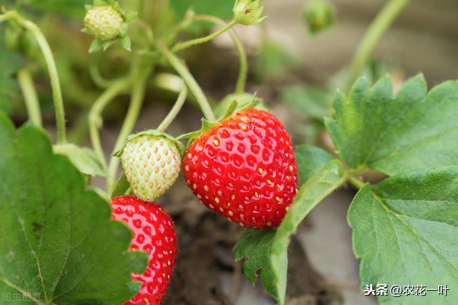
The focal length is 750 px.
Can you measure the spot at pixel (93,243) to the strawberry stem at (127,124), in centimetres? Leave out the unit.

8.2

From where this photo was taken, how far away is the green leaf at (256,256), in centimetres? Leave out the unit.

21.7

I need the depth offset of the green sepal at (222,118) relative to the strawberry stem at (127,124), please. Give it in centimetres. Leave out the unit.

-5.0

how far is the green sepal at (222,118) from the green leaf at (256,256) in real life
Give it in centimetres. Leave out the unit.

4.2

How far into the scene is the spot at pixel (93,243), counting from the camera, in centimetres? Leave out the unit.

19.9

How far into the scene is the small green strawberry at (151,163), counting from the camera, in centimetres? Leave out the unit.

21.2

